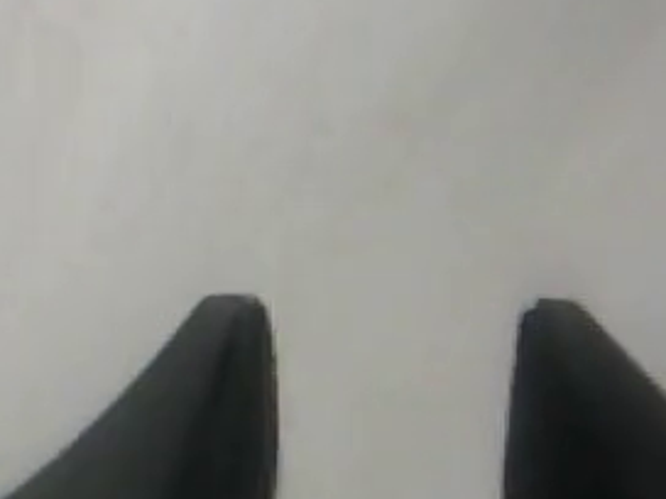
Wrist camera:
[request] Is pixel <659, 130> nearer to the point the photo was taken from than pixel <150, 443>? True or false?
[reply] false
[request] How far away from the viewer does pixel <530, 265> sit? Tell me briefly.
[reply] From where the picture was taken, pixel <530, 265> is about 26.7cm away.
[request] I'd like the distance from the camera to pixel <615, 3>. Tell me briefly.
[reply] The range from the camera to pixel <615, 3> is 23.0cm.
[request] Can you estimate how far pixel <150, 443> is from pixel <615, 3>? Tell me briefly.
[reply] The segment joining pixel <615, 3> and pixel <150, 443> has a length of 16.9cm.
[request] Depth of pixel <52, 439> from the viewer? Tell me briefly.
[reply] From where the picture was taken, pixel <52, 439> is about 33.7cm away.
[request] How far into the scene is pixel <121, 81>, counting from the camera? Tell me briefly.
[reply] From the viewpoint of this photo, pixel <121, 81> is 27.0cm away.
